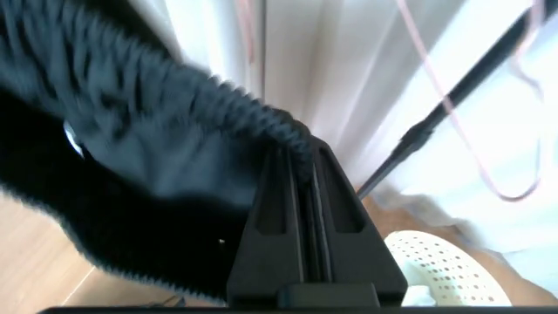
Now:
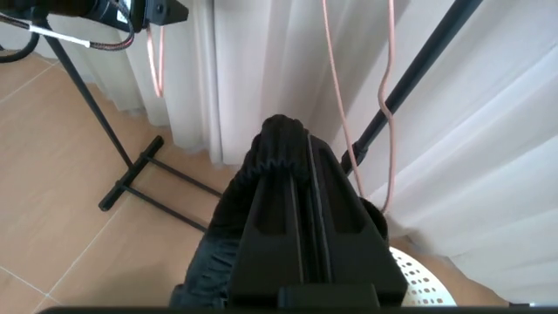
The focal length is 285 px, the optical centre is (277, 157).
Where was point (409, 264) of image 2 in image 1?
[457, 258]
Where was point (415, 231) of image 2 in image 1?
[464, 221]
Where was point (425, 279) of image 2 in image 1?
[475, 275]
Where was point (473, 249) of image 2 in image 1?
[534, 247]
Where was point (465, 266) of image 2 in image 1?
[520, 264]
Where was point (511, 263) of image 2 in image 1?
out of view
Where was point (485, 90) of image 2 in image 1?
out of view
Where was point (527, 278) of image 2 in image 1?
out of view
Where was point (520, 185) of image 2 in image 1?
out of view
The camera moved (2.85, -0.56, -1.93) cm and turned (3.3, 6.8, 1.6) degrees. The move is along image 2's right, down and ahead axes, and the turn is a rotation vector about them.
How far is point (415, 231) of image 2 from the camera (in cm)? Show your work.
Match in image 1: (464, 221)
Lens distortion: small
Corrected for the turn = (464, 221) rotated by (-3.3, -6.8, -1.6) degrees = (423, 229)
Parallax in x = 423 - 415 = 8 px, too small to triangulate
Depth: about 114.5 cm
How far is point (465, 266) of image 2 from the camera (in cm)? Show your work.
Match in image 1: (520, 264)
Lens distortion: small
Corrected for the turn = (520, 264) rotated by (-3.3, -6.8, -1.6) degrees = (474, 267)
Parallax in x = 474 - 465 = 9 px, too small to triangulate
Depth: about 120.9 cm
